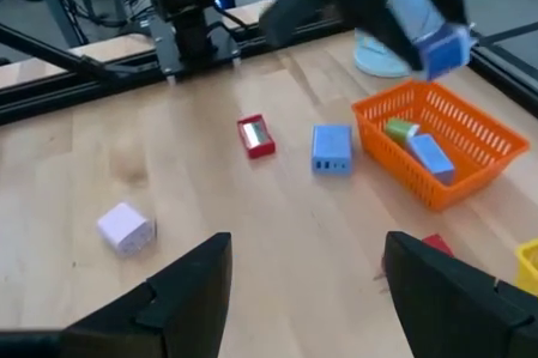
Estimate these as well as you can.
- If this photo were rotated a quarter turn clockwise, which part would the orange bin @ (482, 145) end up in, bottom or top?
Options: bottom | top
- bottom
- If this photo were rotated 360 degrees, which side would the orange bin @ (482, 145) be on, right or left?
Options: left | right
- right
